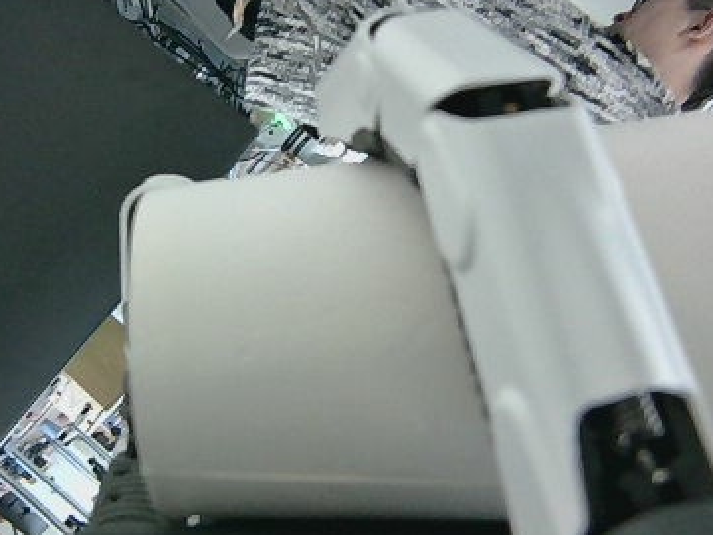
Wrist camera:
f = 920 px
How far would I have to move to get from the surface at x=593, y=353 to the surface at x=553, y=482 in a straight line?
12 mm

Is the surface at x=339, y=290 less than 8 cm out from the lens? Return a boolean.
false

